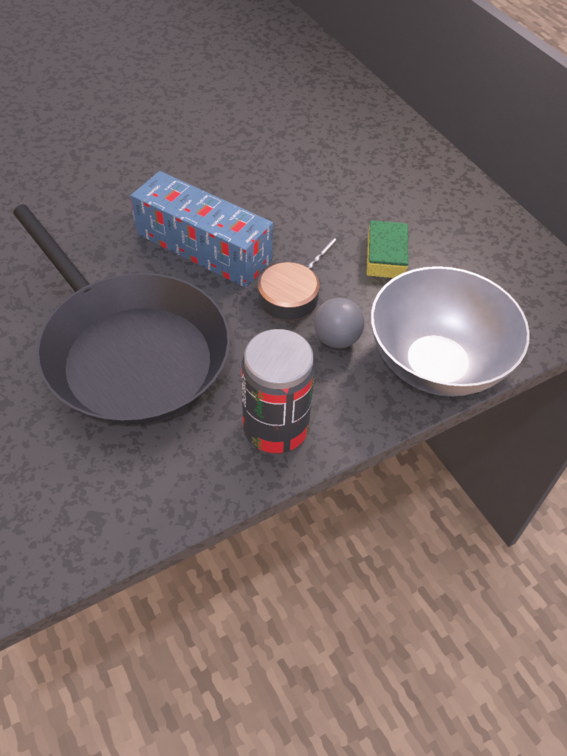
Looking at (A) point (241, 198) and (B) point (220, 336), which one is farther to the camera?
(A) point (241, 198)

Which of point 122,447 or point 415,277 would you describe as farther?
point 415,277

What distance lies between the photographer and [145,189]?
106.2cm

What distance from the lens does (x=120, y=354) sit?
0.97 meters

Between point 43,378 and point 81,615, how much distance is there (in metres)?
0.80

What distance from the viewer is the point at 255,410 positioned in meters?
0.82

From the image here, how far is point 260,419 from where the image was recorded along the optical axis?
833 mm

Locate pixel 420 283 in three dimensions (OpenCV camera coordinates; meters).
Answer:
(0.184, -0.126, 0.991)

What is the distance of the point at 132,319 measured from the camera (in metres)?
1.00

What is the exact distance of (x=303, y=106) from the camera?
132.7cm

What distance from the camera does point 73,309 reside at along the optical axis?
0.97 meters

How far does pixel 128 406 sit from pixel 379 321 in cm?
33.8

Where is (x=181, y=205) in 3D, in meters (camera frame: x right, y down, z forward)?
(-0.143, -0.244, 1.043)

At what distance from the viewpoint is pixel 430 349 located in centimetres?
99.0

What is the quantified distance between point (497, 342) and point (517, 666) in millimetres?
826

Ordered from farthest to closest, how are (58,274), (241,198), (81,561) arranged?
(241,198)
(58,274)
(81,561)

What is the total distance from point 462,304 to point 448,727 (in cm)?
86.8

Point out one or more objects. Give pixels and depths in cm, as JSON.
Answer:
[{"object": "pan", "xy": [128, 340], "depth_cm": 98.3}, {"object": "jar", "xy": [277, 390], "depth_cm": 78.8}]
